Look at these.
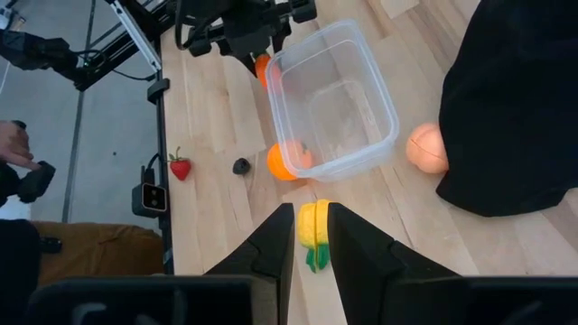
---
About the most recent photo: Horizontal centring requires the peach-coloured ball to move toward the left.
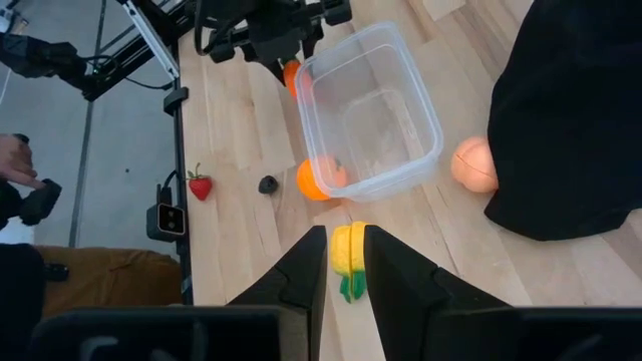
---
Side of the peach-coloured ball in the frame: right.
